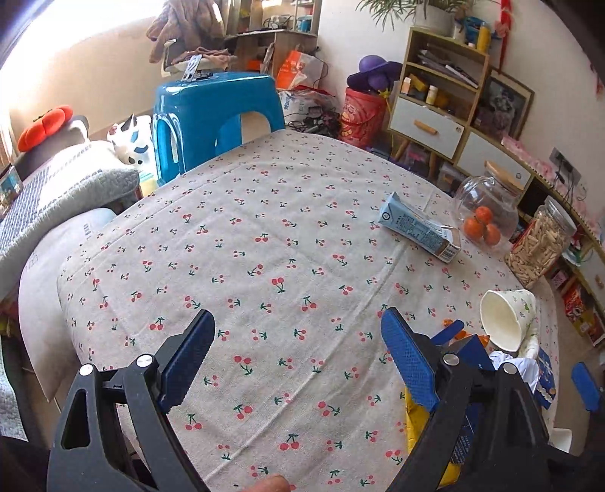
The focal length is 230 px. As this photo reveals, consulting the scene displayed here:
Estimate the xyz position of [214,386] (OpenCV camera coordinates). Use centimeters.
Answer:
(-6.8, 11.0, 15.8)

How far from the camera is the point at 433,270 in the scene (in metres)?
0.271

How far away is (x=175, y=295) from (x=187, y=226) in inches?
4.04

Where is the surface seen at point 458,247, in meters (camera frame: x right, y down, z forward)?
(0.209, -0.004, 0.253)

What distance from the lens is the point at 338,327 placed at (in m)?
0.207

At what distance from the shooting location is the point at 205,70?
1.313 meters

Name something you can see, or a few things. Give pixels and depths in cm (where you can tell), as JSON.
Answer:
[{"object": "paper cup", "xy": [507, 318]}, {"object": "milk carton", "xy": [416, 227], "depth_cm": 27.1}, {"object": "blue stool", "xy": [215, 113], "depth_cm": 42.3}]

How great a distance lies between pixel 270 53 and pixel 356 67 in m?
0.596

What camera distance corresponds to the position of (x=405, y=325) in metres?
0.092

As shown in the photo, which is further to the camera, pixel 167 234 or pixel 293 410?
pixel 167 234

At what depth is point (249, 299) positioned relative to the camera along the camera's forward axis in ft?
0.716

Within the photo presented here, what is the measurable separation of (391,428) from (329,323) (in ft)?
0.390

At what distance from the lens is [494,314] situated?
20.6 cm

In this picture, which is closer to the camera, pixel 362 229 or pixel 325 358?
pixel 325 358

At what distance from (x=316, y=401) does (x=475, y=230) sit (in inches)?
14.05

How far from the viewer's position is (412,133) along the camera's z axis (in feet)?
3.153

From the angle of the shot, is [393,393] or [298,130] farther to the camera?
[298,130]

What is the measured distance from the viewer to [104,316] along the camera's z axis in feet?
0.574
